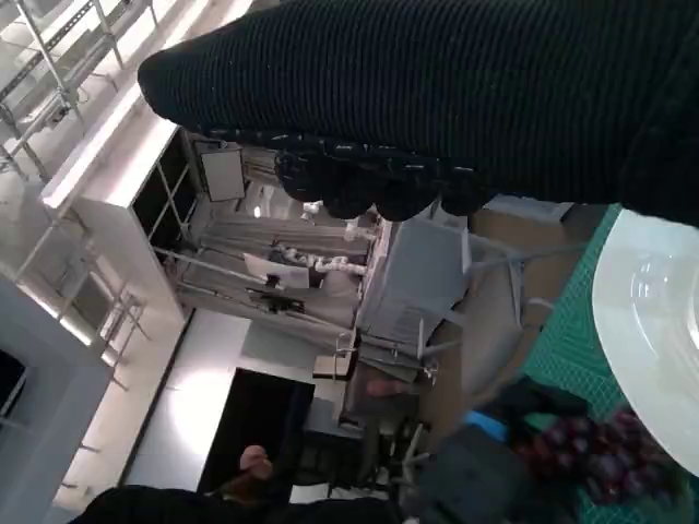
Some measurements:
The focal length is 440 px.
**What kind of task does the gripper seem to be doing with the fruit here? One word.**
Grasping

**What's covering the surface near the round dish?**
A green textured mat or cloth is under it.

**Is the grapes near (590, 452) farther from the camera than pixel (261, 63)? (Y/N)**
Y

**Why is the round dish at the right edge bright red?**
It isn't red, the round dish at the right edge is white.

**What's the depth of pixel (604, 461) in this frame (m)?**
about 0.29 meters

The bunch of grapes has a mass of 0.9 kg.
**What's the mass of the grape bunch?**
The grape bunch has a mass of 0.9 kg.

